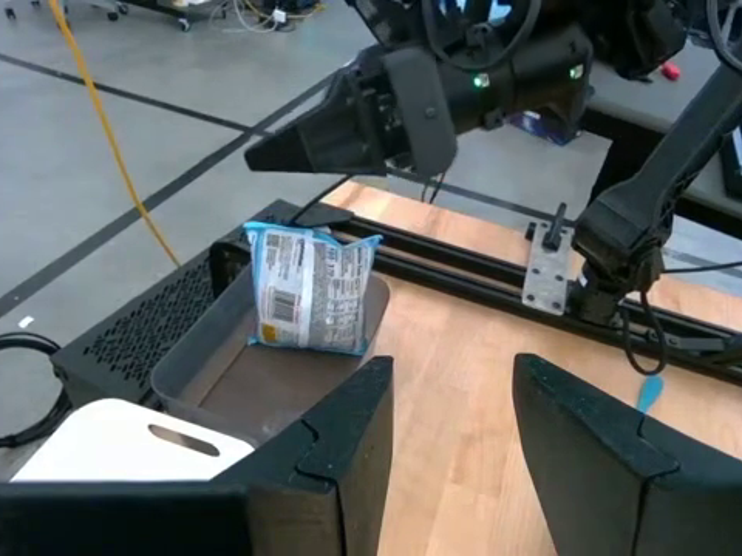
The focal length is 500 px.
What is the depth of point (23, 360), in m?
1.384
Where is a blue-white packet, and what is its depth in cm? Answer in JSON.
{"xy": [311, 271], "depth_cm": 44.5}
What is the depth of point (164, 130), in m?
2.572
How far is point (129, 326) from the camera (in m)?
0.851
